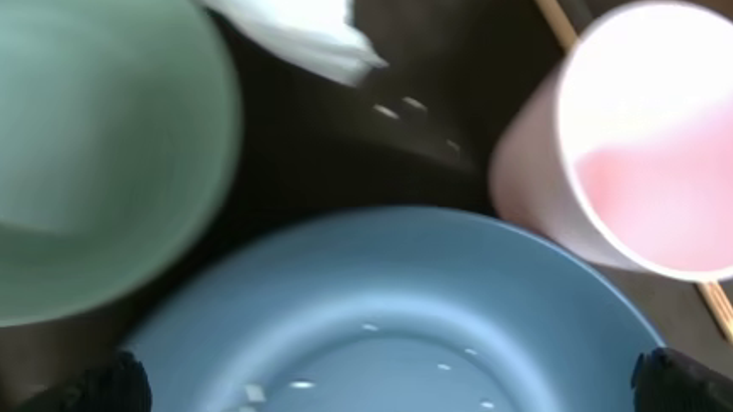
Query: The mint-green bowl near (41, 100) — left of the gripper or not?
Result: Yep.
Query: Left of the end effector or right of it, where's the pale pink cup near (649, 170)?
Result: right
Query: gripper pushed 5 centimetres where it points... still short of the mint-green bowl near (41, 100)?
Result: Yep.
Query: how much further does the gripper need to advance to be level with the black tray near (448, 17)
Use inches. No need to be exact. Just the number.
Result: 7
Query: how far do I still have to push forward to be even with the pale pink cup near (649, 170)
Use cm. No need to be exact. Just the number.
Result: 12
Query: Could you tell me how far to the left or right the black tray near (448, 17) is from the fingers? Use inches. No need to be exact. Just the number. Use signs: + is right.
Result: +1
